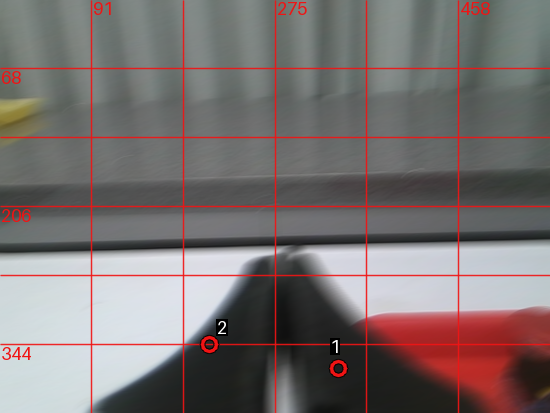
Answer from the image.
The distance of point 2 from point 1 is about 2.3 centimeters.
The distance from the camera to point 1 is 6.9 centimeters.
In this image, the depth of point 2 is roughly 7.8 centimeters.
